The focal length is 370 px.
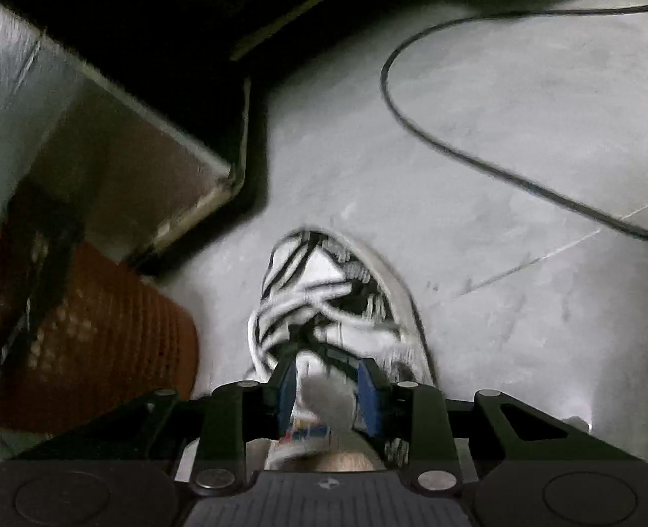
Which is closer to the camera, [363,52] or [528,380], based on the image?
[528,380]

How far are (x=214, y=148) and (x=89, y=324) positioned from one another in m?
0.23

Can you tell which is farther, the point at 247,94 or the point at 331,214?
the point at 247,94

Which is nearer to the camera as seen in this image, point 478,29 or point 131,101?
point 131,101

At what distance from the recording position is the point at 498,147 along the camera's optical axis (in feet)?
0.97

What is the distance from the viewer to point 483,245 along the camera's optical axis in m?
0.27

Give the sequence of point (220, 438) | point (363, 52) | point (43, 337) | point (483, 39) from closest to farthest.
1. point (220, 438)
2. point (43, 337)
3. point (483, 39)
4. point (363, 52)

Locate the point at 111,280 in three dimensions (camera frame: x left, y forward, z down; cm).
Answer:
(21.8, 34.0, 1.6)

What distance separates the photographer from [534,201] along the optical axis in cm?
25.9

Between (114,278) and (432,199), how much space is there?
32.4 cm

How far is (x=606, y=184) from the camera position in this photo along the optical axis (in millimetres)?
224

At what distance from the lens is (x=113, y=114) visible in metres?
0.30

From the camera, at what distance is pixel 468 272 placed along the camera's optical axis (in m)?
0.27

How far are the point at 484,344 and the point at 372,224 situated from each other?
6.13 inches

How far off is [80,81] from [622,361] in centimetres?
48.5

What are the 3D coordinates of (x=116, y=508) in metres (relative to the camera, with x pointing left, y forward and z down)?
(0.032, 0.042, 0.037)

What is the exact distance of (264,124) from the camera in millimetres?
561

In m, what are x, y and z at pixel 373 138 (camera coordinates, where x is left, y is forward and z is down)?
(-0.055, 0.397, -0.139)

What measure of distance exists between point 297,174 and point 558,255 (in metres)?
0.31

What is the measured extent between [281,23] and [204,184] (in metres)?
0.28

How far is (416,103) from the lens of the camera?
38.1 centimetres

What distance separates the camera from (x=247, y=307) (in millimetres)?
399

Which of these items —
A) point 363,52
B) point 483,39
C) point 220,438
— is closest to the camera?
point 220,438
